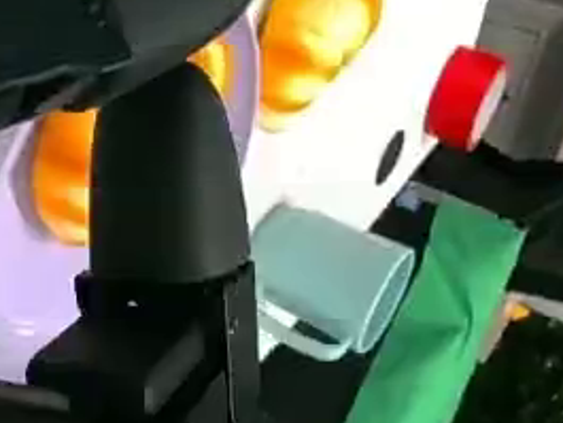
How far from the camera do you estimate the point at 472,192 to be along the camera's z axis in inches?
59.26

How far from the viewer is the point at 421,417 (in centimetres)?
112.8

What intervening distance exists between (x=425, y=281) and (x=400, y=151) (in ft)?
1.317

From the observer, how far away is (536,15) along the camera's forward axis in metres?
2.357

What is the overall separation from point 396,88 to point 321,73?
298mm

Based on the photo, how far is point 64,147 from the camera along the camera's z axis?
30.8 cm

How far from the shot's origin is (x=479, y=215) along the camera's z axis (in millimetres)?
1302

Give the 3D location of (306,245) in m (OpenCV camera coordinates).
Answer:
(0.015, 0.023, 0.574)

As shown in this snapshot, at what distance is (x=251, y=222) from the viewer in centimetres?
56.8

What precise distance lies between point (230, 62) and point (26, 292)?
0.145 m

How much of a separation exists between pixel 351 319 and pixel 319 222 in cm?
7.4

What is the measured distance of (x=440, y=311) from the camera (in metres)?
1.181

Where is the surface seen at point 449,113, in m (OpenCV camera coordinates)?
(0.162, -0.096, 0.870)

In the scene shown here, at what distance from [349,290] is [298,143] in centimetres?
10.6

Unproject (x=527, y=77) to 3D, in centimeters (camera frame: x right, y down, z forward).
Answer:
(64.4, -35.5, 238.8)

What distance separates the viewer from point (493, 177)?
5.049 feet

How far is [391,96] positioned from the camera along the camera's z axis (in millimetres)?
744
